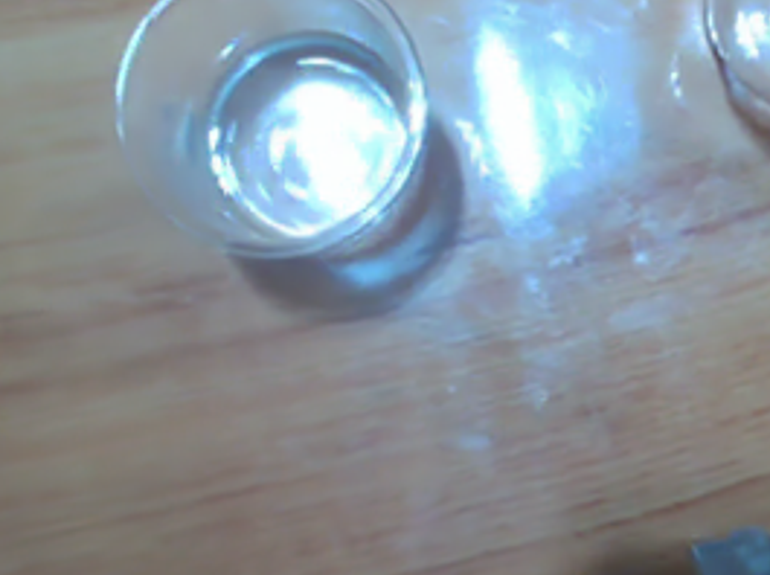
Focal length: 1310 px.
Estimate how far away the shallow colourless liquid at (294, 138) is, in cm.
38.2
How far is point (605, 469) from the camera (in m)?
0.39
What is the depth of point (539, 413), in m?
0.39
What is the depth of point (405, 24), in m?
0.39
